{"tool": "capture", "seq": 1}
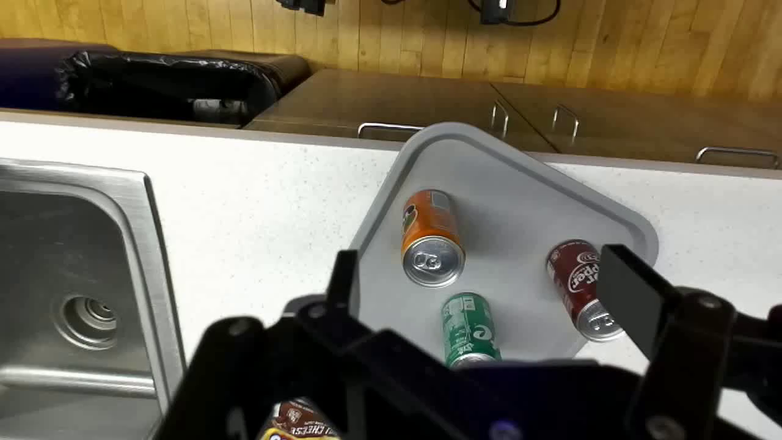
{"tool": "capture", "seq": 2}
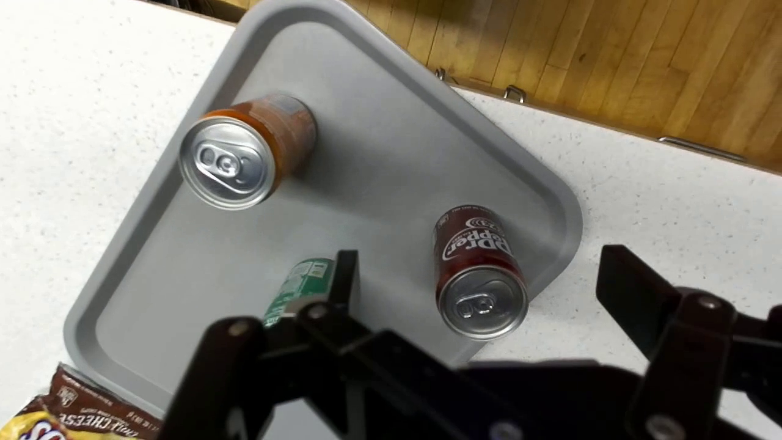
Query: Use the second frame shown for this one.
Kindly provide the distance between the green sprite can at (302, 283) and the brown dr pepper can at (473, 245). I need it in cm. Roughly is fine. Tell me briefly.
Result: About 13 cm apart.
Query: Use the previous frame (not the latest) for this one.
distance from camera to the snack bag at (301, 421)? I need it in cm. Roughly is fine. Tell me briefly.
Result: Depth: 58 cm.
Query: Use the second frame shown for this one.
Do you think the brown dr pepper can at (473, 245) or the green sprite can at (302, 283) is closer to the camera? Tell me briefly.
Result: The brown dr pepper can is closer.
